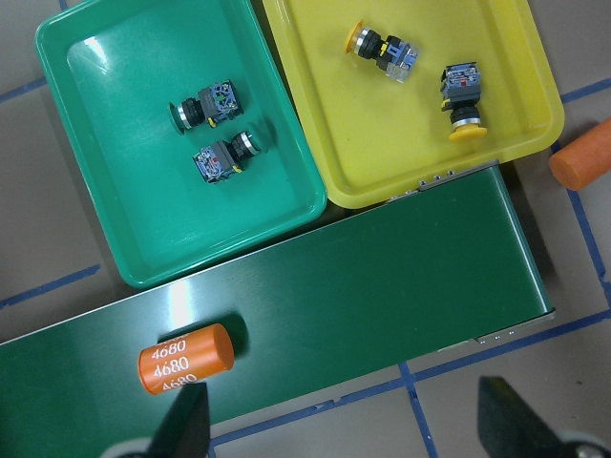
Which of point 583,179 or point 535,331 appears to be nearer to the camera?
point 583,179

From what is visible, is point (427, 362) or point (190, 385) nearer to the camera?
point (190, 385)

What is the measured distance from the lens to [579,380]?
1.599ft

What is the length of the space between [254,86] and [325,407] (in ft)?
1.250

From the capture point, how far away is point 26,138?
0.542 metres

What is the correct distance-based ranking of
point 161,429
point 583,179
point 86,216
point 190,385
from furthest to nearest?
point 86,216 → point 583,179 → point 190,385 → point 161,429

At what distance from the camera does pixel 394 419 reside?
504 mm

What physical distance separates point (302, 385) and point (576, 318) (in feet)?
1.023

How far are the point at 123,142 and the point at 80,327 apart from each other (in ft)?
0.716

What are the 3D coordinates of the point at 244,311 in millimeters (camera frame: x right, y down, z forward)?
(-63, 82, 449)

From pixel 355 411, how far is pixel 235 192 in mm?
289

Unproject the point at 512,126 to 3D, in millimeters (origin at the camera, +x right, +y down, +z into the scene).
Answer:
(229, -116, 493)

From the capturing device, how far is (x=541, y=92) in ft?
1.532

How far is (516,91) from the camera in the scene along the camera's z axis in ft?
1.602

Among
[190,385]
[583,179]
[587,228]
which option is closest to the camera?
[190,385]

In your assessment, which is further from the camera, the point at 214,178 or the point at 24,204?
the point at 24,204

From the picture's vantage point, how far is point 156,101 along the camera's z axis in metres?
0.526

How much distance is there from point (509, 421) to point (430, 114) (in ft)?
1.407

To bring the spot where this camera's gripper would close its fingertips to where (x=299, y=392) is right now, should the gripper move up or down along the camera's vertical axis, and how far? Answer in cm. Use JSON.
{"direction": "down", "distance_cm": 10.4}

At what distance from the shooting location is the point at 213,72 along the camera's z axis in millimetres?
520

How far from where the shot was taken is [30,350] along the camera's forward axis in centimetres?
46.5

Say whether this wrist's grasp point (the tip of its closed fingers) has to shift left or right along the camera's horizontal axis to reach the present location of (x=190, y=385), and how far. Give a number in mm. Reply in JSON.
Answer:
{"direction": "left", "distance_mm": 49}

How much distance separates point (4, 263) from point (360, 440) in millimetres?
481

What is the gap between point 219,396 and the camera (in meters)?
0.452

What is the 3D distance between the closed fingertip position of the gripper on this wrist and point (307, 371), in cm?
29.3

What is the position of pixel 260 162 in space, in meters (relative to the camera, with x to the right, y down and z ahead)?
(-0.054, -0.079, 0.514)

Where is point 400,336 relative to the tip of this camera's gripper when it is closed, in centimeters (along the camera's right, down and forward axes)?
(7.9, 4.5, 27.1)
